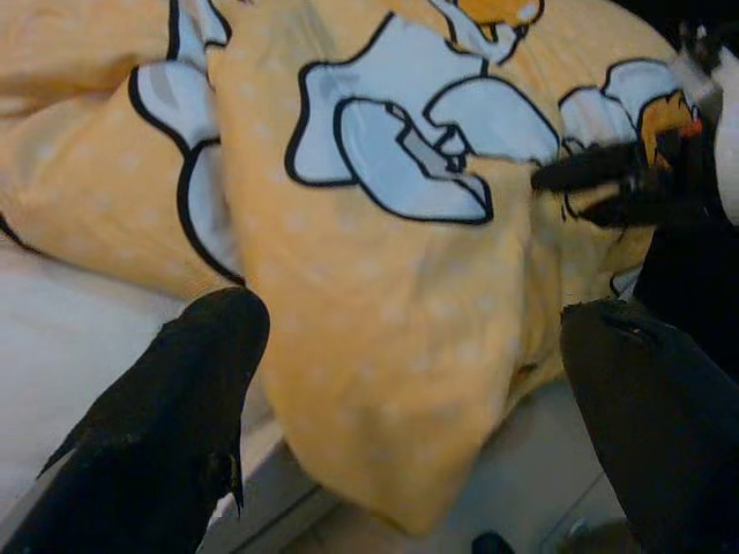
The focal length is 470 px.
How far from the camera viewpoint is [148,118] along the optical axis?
0.253 metres

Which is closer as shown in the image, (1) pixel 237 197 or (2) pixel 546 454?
(1) pixel 237 197

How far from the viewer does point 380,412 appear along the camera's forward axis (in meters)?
0.238

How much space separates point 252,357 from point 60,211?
21.1 centimetres

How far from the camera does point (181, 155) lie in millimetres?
249

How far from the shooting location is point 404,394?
9.15 inches

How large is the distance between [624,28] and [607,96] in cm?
12.7

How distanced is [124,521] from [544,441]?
90.1 cm

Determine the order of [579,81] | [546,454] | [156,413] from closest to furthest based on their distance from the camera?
[156,413] → [579,81] → [546,454]

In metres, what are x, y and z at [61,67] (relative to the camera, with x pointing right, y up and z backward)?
(-0.174, 0.117, -0.259)

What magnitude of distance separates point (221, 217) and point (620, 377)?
0.215 meters

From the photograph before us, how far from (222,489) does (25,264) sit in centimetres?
23.2

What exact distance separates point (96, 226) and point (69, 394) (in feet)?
0.281

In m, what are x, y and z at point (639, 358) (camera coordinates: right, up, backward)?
(0.042, -0.013, -0.075)

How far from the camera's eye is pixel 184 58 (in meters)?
0.275

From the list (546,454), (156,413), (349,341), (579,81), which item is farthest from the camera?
(546,454)

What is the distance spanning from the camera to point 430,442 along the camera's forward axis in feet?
0.776

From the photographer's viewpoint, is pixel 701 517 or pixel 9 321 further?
pixel 9 321

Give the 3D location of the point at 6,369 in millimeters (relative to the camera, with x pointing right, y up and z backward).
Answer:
(-181, -45, -229)

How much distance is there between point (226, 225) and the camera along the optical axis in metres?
0.248

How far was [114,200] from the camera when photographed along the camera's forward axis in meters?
0.245

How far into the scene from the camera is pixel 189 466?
0.218 ft
